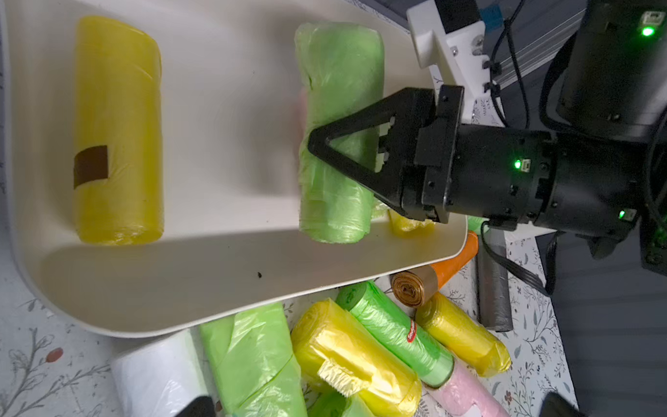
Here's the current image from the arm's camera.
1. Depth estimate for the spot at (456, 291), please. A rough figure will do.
About 44 centimeters
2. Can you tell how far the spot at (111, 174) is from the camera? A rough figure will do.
About 21 centimeters
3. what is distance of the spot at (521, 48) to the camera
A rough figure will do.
About 69 centimeters
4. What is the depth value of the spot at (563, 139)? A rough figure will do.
About 17 centimeters
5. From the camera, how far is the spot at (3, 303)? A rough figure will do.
About 20 centimeters
